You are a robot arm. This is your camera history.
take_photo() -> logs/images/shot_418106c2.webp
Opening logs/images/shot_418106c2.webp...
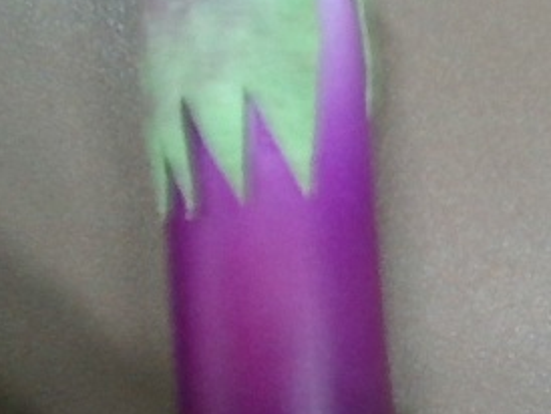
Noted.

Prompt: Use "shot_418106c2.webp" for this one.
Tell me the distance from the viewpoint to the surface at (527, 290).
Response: about 150 mm

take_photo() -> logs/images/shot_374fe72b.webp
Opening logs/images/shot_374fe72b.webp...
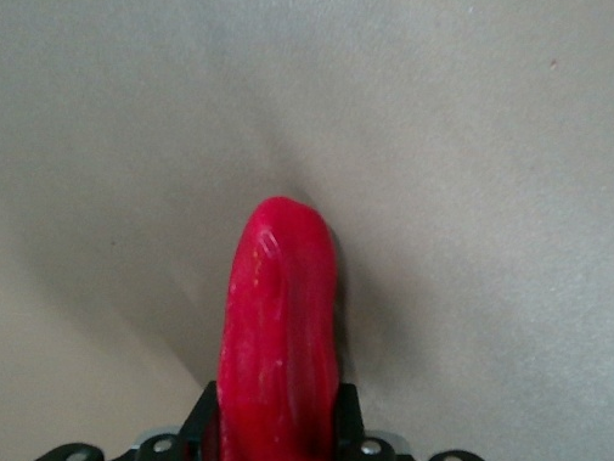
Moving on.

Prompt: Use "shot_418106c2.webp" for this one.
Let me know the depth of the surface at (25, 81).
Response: about 154 mm

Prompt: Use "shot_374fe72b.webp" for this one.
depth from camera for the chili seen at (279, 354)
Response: about 130 mm

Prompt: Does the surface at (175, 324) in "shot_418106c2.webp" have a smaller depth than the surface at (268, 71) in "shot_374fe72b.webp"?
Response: yes

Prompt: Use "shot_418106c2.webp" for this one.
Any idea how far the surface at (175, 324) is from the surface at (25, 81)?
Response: about 58 mm

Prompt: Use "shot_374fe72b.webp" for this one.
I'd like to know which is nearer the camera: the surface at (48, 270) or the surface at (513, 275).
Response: the surface at (513, 275)

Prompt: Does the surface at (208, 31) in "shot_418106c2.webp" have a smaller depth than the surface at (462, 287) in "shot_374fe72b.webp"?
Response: yes

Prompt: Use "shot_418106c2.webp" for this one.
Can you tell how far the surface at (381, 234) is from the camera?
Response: about 151 mm

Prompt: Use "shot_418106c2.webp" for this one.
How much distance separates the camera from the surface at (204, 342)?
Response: about 120 mm

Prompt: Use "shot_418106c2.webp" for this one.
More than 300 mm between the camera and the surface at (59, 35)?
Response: no

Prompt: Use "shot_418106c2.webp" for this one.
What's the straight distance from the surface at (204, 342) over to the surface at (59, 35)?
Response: about 68 mm

